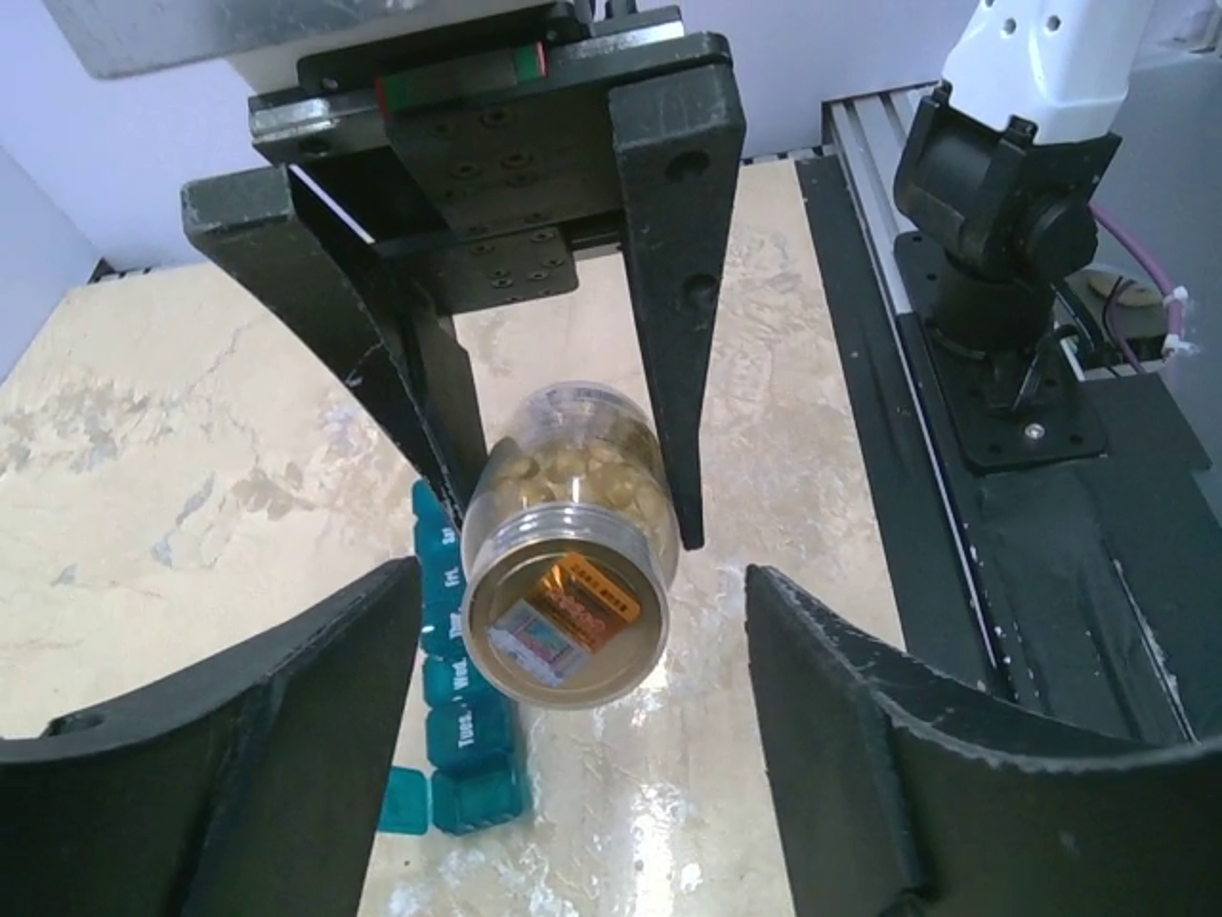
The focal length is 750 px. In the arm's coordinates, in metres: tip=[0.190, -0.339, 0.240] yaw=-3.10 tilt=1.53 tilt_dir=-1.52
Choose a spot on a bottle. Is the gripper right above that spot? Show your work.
Bottle: pixel (569, 533)
Going straight down, the gripper lands at: (582, 587)
Gap right in the image ~ 0.002 m
Gap up in the image ~ 0.002 m
Image right, in the arm's axes = (cos(yaw), sin(yaw)) = (cos(-3.10), sin(-3.10)) = (-0.999, -0.042)
Image up, in the arm's axes = (-sin(yaw), cos(yaw)) = (0.042, -0.999)
Move = gap right * image right + gap up * image up = 0.002 * (-0.999, -0.042) + 0.002 * (0.042, -0.999) = (-0.002, -0.002) m
Target = tip + move = (0.190, -0.339) + (-0.002, -0.002) = (0.188, -0.341) m
Distance to move = sqrt((-0.002)**2 + (-0.002)**2) = 0.003 m
Lined up (within 0.02 m)? 0.003 < 0.02, so yes
